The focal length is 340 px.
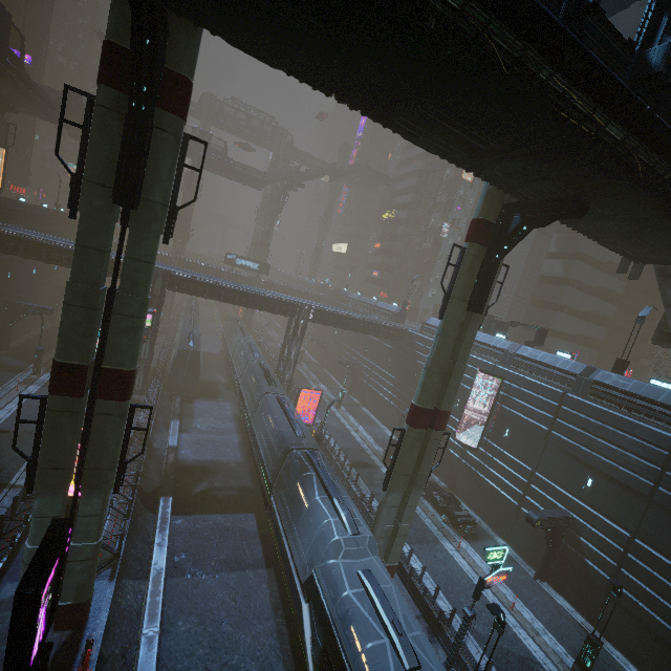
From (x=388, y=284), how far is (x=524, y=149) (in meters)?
55.9

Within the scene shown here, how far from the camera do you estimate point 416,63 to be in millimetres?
7906

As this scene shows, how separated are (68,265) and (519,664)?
38188 mm

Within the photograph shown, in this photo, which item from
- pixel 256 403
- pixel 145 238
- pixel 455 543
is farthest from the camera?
pixel 256 403

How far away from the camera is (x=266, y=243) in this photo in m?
69.9

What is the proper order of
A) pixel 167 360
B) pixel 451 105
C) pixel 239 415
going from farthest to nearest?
pixel 167 360 → pixel 239 415 → pixel 451 105

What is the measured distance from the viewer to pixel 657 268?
1859 centimetres

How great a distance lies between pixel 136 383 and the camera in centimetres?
3072

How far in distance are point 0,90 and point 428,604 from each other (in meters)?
51.7

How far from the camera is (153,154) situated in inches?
386

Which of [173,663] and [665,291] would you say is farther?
[665,291]

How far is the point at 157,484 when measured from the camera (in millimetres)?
22062

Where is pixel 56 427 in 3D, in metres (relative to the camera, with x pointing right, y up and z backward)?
(-8.80, -2.89, -10.57)

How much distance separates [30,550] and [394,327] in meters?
33.8

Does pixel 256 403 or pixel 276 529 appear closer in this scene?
pixel 276 529

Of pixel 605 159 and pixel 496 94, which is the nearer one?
pixel 496 94

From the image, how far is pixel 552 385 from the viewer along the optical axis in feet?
79.4

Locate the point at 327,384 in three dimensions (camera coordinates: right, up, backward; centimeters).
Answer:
(-119, -738, -5081)

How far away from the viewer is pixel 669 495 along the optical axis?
1741 centimetres

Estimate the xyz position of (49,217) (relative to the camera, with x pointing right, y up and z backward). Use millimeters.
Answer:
(-32519, 13425, -38188)

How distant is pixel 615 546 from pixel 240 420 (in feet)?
97.8

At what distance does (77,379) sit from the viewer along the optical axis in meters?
10.4

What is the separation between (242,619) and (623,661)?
19.9m
